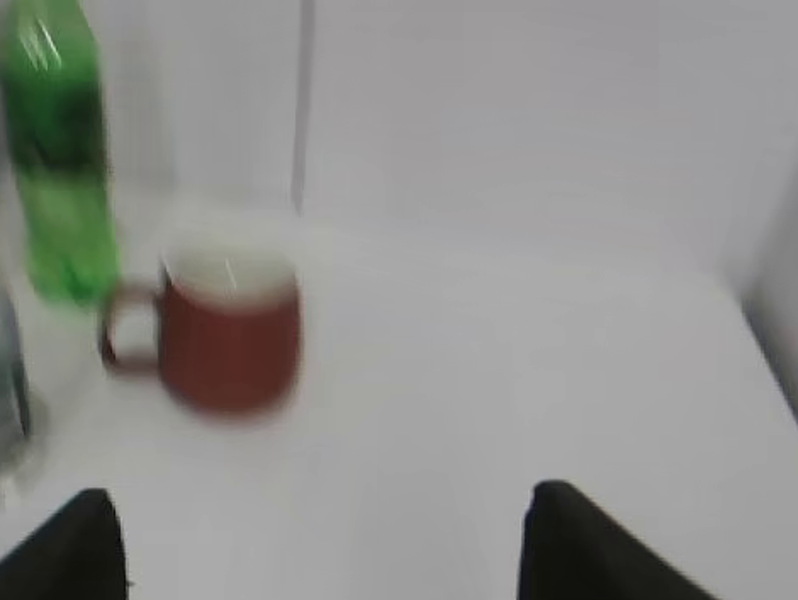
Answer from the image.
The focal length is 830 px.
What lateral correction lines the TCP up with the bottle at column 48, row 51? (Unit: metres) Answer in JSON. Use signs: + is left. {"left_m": 0.146}
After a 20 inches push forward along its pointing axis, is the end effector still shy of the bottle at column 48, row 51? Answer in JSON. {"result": false}
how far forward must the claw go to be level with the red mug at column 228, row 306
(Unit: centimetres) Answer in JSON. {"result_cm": 31.0}
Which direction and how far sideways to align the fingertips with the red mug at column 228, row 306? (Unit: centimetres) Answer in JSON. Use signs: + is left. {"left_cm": 4.6}
